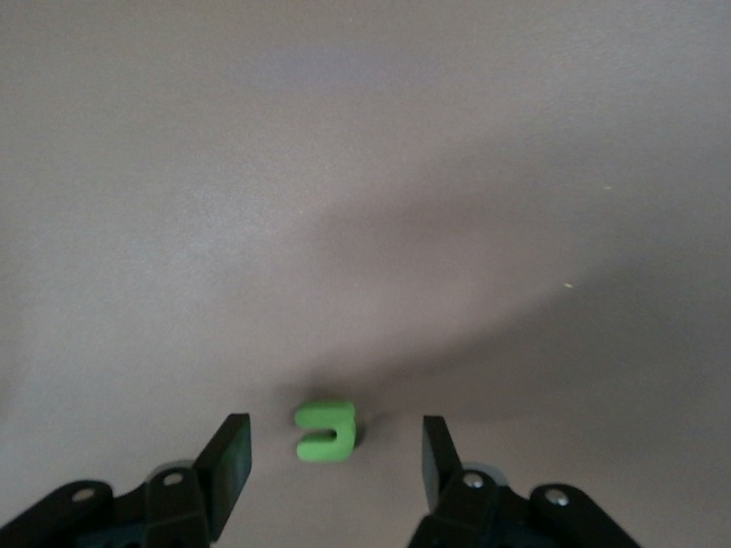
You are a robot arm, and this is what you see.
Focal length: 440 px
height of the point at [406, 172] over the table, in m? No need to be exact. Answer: It's 0.00 metres up.
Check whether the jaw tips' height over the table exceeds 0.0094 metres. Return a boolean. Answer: true
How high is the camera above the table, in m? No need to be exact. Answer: It's 0.18 metres up.
